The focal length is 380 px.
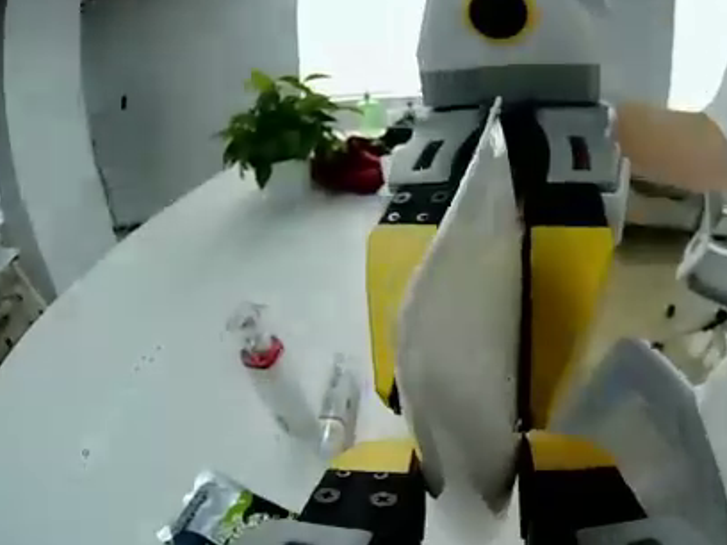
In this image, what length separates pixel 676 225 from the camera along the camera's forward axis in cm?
181.8

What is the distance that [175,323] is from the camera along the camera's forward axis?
0.633 meters

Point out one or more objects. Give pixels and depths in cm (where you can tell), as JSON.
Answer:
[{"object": "sachet", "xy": [218, 512], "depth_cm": 32.4}, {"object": "table", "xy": [120, 371]}]

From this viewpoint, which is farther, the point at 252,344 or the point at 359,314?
the point at 359,314

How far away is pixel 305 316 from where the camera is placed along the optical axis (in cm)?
59.9

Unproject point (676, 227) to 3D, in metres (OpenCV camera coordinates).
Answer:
(2.034, -0.318, 1.848)

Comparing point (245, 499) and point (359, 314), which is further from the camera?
point (359, 314)

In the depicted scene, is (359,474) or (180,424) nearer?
(359,474)

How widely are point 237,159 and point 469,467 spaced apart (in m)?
1.012

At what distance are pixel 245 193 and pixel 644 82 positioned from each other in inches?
85.23

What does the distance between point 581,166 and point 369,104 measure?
5.311ft

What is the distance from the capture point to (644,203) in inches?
68.02

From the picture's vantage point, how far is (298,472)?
364 millimetres

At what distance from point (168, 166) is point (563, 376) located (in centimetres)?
317.6

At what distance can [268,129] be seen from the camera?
0.924 meters

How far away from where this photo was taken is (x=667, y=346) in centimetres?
119.6

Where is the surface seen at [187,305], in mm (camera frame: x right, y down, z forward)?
(-347, 61, 678)

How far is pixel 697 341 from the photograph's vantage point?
114.8 cm
